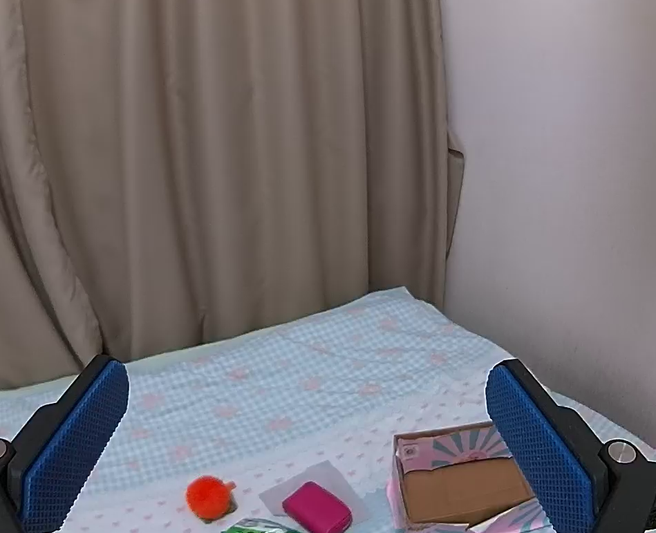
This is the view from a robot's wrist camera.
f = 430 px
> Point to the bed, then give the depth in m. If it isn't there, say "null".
309,389, 0.93 m
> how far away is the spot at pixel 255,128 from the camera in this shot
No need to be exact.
0.95 m.
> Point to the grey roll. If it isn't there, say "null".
null
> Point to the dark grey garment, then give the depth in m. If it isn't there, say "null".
null
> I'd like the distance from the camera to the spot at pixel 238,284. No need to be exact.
1.11 m.
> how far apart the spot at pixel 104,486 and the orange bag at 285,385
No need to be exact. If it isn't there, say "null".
null
